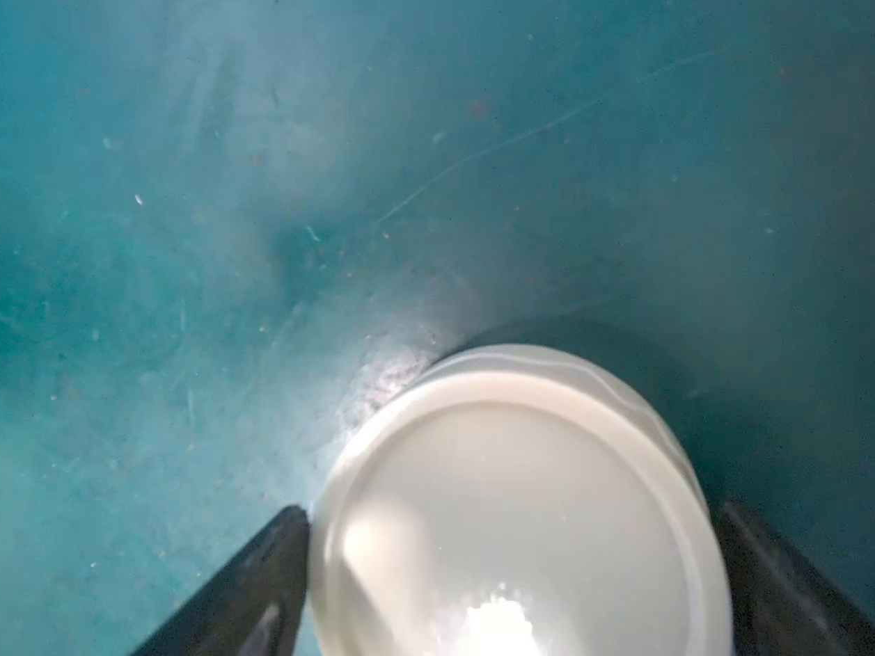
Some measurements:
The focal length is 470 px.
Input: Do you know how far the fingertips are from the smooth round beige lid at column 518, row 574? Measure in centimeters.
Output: I'd put it at 1.1 centimeters.
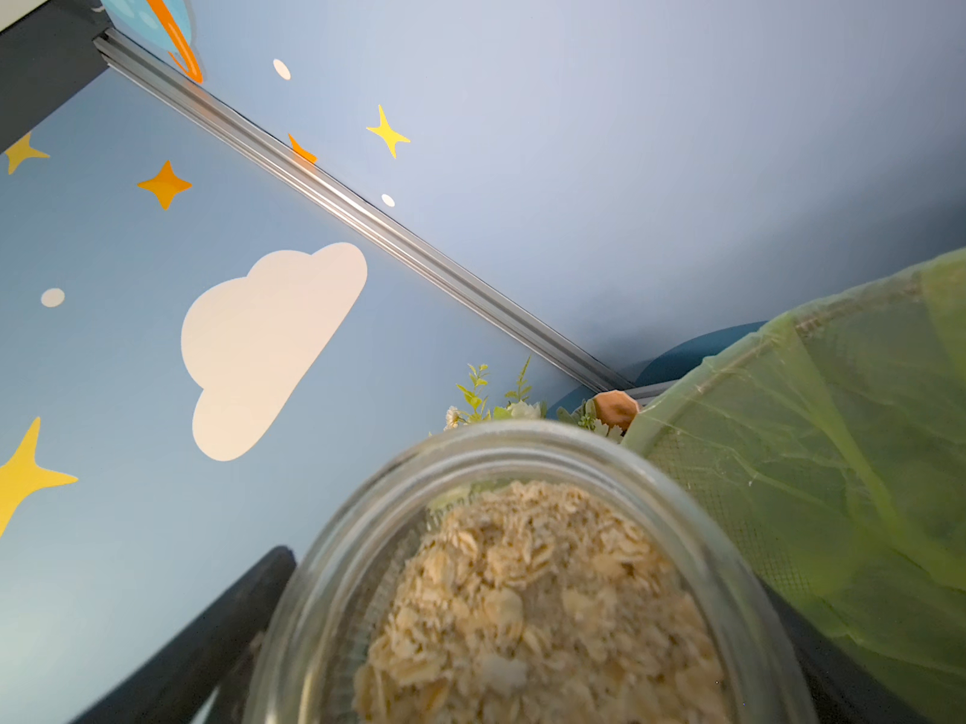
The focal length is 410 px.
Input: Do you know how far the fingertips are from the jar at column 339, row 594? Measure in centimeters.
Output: I'd put it at 3.5 centimeters.
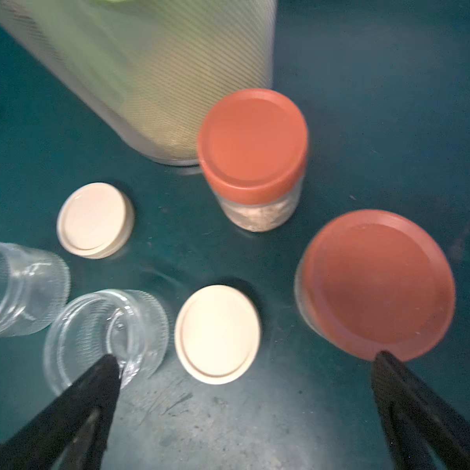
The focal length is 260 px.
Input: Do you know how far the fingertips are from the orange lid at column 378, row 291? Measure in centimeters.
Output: I'd put it at 10.0 centimeters.
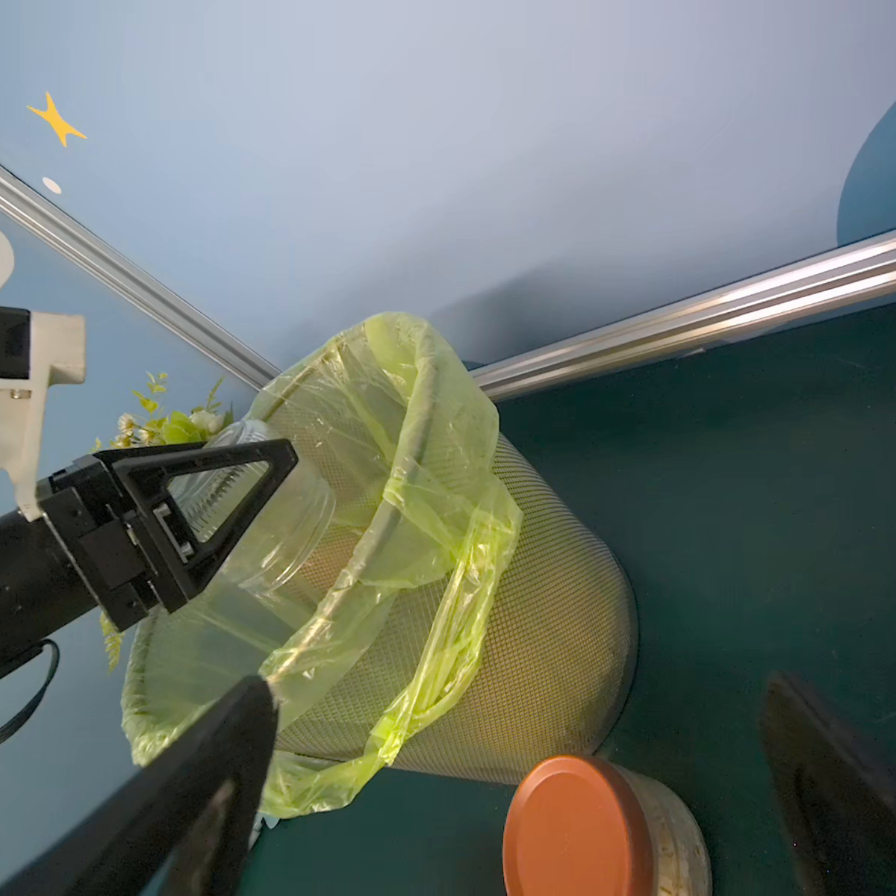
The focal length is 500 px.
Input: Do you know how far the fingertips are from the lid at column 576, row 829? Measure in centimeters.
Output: I'd put it at 23.5 centimeters.
